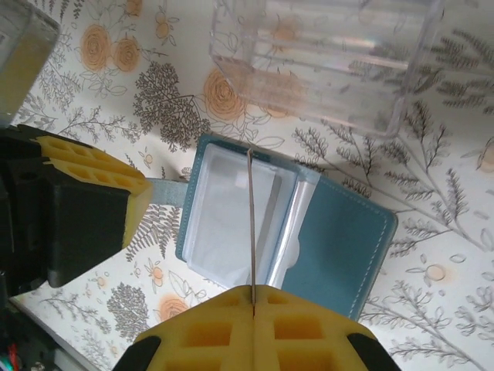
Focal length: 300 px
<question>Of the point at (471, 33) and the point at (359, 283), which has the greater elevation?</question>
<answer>the point at (359, 283)</answer>
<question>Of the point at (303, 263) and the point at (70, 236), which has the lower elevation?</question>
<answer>the point at (303, 263)</answer>
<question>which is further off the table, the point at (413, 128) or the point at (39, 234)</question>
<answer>the point at (39, 234)</answer>
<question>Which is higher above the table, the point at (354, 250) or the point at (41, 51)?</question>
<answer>the point at (41, 51)</answer>
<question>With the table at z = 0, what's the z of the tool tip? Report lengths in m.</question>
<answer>about 0.111 m</answer>
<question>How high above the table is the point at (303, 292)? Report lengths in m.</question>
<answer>about 0.025 m</answer>
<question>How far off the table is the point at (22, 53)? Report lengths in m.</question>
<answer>about 0.133 m</answer>
